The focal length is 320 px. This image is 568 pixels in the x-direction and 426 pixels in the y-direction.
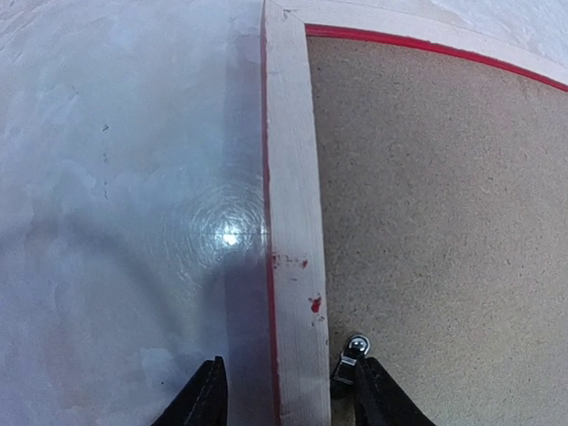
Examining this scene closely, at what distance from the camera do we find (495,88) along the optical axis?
0.417 ft

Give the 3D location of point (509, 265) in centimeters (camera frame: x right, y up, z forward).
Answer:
(9.6, -2.2, 11.3)

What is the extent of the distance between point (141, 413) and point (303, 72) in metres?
0.13

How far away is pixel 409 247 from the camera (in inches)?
4.34

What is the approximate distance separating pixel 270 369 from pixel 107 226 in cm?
7.6

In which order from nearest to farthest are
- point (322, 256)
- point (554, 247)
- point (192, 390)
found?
point (192, 390) < point (322, 256) < point (554, 247)

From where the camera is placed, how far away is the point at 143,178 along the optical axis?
0.359 feet

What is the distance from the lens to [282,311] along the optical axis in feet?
0.29

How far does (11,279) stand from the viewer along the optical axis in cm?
9.5

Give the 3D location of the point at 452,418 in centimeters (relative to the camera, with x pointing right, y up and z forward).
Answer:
(6.7, -8.1, 9.8)

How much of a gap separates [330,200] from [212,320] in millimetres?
57

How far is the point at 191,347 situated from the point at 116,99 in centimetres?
9.9

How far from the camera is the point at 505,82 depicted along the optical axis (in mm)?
129

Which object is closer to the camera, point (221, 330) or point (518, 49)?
point (221, 330)

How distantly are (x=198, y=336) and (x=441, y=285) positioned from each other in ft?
0.29

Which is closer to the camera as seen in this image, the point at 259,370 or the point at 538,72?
the point at 259,370

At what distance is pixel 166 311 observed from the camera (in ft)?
0.33

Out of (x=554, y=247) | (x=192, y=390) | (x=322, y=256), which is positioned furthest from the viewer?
(x=554, y=247)

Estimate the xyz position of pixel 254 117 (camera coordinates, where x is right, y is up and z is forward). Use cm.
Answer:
(-1.1, 3.6, 11.9)

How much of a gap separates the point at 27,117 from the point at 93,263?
0.07 meters

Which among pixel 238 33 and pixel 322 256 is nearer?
pixel 322 256

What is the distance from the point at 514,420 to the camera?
10.0cm

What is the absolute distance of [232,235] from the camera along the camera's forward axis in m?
0.11
